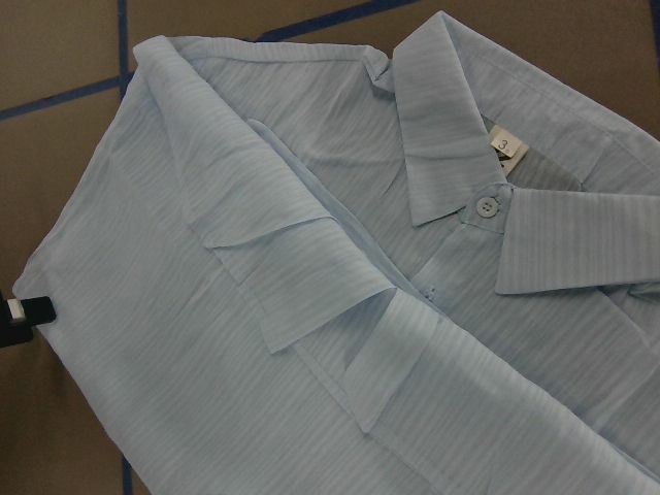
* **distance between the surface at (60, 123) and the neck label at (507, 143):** 0.383 m.
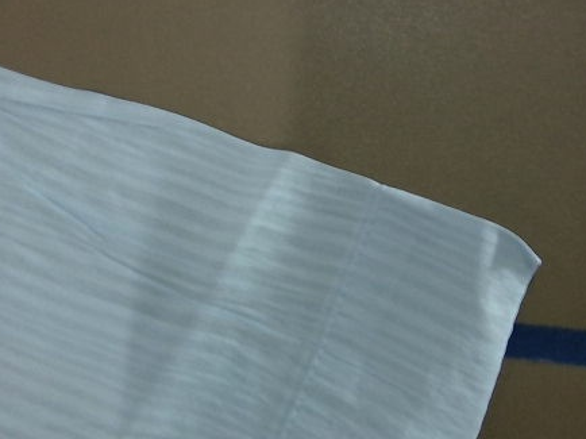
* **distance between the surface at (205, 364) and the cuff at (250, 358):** 0.013 m.
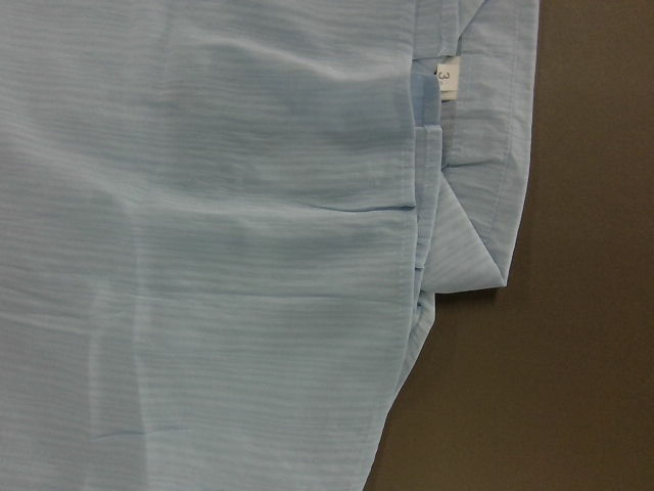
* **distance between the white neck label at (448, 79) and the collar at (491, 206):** 0.074 m.
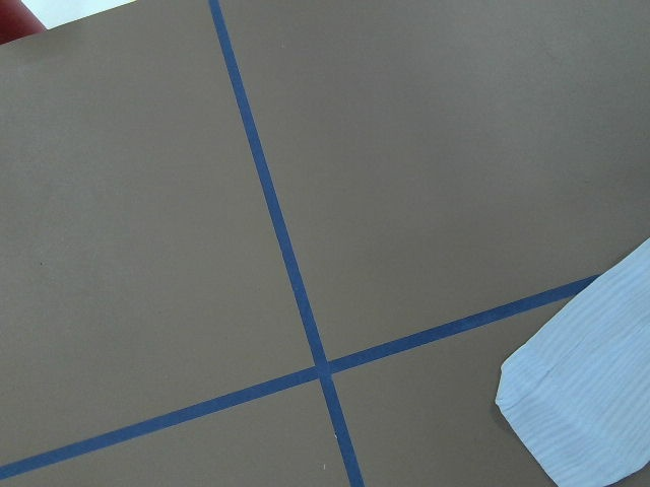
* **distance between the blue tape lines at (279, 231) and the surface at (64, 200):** 0.198 m.
